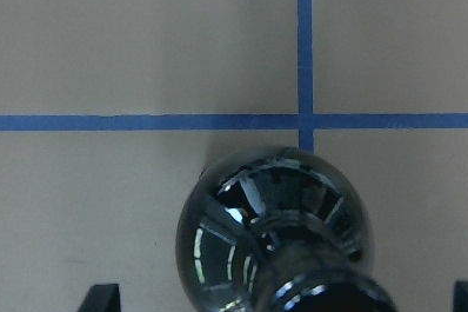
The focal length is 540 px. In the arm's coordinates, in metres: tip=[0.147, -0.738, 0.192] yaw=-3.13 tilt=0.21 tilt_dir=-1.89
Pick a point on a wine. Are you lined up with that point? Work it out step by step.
Wine: at (267, 238)
Going straight down, the gripper lands at: (282, 295)
Offset right in the picture ≈ -0.005 m
Offset up in the picture ≈ 0.017 m
Picture right, in the arm's axes = (cos(yaw), sin(yaw)) = (cos(-3.13), sin(-3.13)) = (-1.000, -0.012)
Picture up, in the arm's axes = (-sin(yaw), cos(yaw)) = (0.012, -1.000)
Move = offset right × picture right + offset up × picture up = -0.005 × (-1.000, -0.012) + 0.017 × (0.012, -1.000) = (0.005, -0.017) m
Goal = tip + move = (0.147, -0.738) + (0.005, -0.017) = (0.152, -0.755) m
Length of the move = √(0.005² + (-0.017)²) = 0.018 m
Lined up (within 0.02 m)? 0.018 < 0.02, so yes
